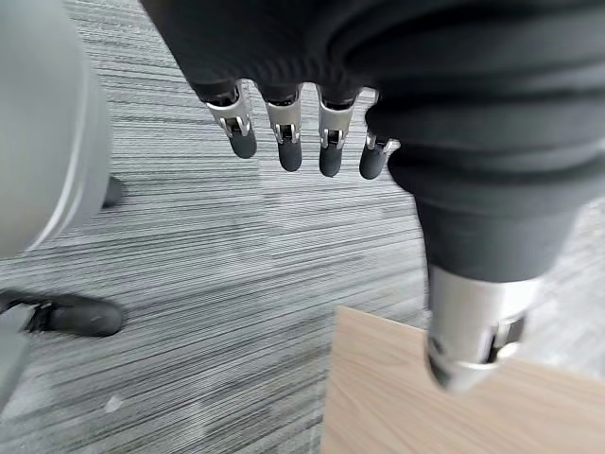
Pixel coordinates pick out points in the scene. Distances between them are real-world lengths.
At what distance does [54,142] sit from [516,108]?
8.96 inches

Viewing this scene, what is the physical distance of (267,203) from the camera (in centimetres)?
63.3

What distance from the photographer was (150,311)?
20.67 inches

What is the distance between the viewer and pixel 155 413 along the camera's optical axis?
1.726 ft

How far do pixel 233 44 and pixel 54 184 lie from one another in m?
0.184

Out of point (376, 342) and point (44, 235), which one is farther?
point (376, 342)

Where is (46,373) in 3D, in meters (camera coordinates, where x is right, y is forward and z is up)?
(-0.403, 0.453, -0.200)

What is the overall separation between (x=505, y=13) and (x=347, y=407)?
0.686m

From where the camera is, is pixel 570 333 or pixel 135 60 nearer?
pixel 135 60

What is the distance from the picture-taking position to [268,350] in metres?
0.629

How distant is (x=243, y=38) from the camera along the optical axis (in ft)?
0.205

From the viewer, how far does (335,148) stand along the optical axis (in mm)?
170

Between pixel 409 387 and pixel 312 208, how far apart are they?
40.7cm

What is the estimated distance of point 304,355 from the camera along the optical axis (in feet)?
2.195

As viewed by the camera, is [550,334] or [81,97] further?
[550,334]

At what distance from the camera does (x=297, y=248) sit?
2.184ft

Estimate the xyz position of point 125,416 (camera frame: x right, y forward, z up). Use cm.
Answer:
(-31.2, 50.4, -29.5)

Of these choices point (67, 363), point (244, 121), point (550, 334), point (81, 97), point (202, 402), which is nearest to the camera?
point (244, 121)

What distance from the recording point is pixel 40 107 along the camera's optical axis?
162mm

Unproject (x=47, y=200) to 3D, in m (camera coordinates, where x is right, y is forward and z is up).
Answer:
(-0.162, 0.184, 0.027)

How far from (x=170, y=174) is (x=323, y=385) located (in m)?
0.561

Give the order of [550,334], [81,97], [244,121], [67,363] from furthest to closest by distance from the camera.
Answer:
[550,334]
[67,363]
[81,97]
[244,121]

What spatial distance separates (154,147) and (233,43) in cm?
54.5
